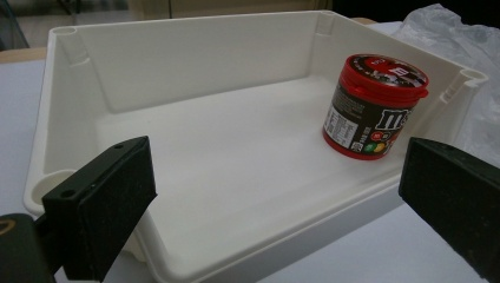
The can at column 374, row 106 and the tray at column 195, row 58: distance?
18.0 cm
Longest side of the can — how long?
8.8 cm
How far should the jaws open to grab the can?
5.9 cm
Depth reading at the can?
19.6 cm
